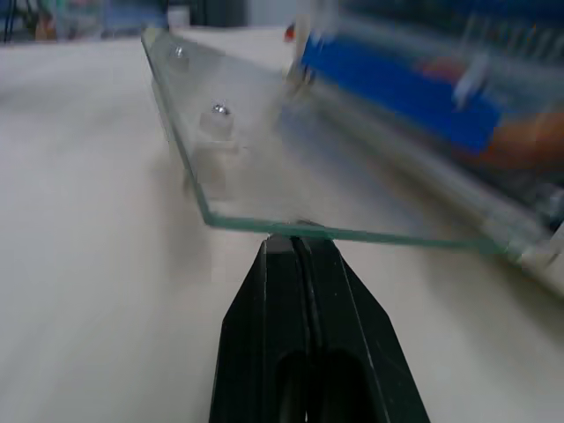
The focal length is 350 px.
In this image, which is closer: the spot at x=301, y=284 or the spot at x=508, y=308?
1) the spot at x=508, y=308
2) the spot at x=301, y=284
2
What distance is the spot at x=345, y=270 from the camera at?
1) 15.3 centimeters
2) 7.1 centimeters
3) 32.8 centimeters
2
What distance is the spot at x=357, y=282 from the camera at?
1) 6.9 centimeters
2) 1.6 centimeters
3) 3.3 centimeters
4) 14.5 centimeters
1
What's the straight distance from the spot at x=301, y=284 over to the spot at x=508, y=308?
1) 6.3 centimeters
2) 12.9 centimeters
2
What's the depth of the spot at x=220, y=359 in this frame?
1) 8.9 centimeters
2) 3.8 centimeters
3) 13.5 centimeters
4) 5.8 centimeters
4
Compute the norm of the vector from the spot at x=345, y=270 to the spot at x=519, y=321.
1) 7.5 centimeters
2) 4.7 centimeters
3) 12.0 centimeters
3
